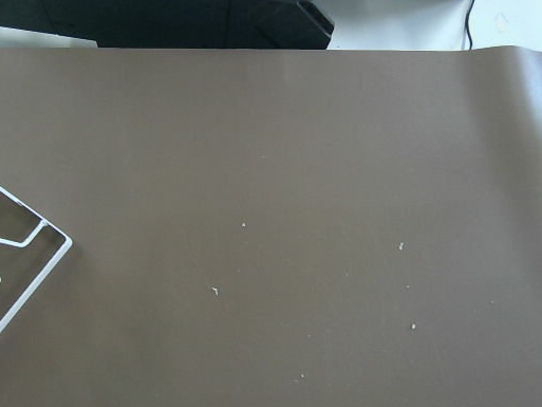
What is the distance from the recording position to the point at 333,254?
0.448 meters

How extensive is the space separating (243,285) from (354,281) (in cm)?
10.0

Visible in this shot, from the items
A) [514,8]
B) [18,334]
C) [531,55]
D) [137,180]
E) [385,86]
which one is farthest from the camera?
[514,8]

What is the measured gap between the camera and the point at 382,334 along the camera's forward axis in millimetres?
437

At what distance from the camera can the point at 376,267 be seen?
1.480 ft

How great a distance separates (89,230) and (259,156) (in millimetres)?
166

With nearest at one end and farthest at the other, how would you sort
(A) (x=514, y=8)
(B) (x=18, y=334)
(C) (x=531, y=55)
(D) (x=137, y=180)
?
(B) (x=18, y=334) → (D) (x=137, y=180) → (C) (x=531, y=55) → (A) (x=514, y=8)

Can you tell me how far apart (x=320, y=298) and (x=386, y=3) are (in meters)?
0.423

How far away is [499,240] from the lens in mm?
477

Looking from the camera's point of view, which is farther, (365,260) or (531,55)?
(531,55)

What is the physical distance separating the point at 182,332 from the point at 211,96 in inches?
8.58

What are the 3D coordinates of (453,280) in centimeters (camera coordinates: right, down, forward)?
(16.7, 7.1, 46.0)

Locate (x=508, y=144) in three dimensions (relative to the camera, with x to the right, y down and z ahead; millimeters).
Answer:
(239, -60, 505)

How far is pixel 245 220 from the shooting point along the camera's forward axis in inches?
17.41

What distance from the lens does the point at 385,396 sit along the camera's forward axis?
42.5 centimetres

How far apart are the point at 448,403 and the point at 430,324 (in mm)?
67

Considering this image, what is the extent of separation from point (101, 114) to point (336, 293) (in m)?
0.267

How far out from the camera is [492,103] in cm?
51.4

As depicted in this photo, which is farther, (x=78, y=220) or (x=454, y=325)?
(x=454, y=325)

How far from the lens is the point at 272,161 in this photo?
0.460 metres

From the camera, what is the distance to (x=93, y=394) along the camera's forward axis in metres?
0.387

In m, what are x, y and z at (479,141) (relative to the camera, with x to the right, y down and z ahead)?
(0.208, -0.062, 0.500)

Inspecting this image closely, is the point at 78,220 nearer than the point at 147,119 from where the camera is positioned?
Yes
